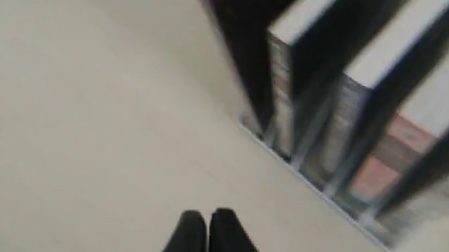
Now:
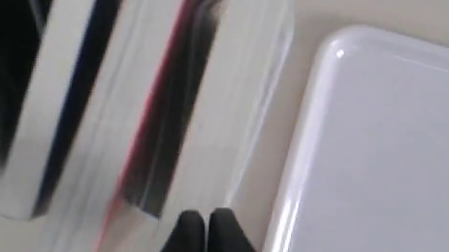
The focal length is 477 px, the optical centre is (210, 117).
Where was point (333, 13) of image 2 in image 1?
out of view
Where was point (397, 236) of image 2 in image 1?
out of view
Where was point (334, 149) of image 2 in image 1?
out of view
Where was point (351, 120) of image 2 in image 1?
out of view
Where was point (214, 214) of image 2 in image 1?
on the gripper
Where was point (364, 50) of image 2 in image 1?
out of view
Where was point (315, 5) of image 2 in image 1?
out of view
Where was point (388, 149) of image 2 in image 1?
out of view
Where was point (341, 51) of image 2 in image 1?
out of view
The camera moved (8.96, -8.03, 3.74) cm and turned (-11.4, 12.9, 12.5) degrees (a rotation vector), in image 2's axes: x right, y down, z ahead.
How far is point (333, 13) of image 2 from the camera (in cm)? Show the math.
In image 1: out of view, so can't triangulate
Estimated depth: about 35.7 cm
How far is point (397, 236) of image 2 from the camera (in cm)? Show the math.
In image 1: out of view, so can't triangulate
Estimated depth: about 32.9 cm
